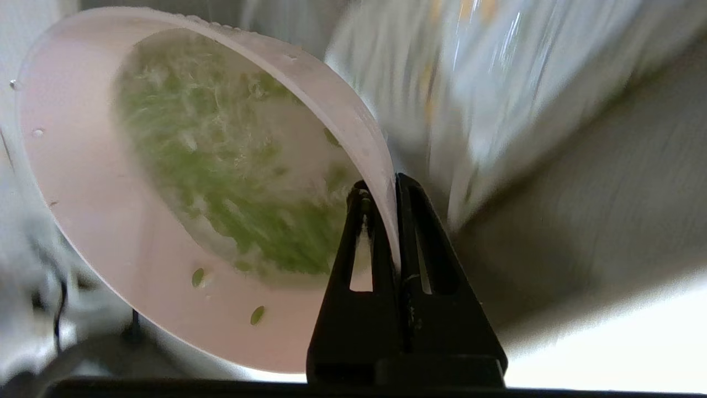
How much distance separates the camera from point (429, 53), in inches? A rough figure will do.
14 inches
Compare the depth of point (618, 25) and point (90, 279); which is closer to the camera?
Point (618, 25)
Straight-line distance, point (574, 86) to point (429, 53), in inches? A rough figure will do.
5 inches
How far away does point (640, 50) sit from the point where this was shot, in inches? A rough figure will do.
12 inches
How far does point (574, 86) lie from the point of view of this shot, in inches? A rough figure will do.
13 inches
How far is point (640, 50) from point (477, 70), in inches? A rough figure will do.
5 inches
How far away from the viewer does point (489, 50) sit, in inches? A rough figure will do.
13 inches
Point (90, 279) and point (618, 25): distance, in inches? A rough figure will do.
26 inches
